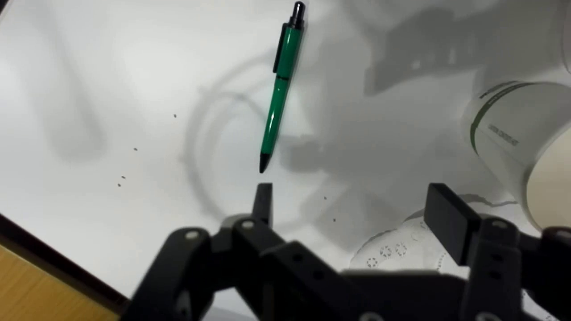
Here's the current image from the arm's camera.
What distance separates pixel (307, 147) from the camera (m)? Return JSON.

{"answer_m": 0.281}

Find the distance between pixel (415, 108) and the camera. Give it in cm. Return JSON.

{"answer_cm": 26.4}

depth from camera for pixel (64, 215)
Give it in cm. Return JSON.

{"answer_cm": 31.6}

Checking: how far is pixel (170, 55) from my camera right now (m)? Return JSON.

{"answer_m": 0.252}

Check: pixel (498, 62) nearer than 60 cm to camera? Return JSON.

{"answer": true}

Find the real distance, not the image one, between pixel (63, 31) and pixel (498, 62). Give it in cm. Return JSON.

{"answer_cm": 32.9}

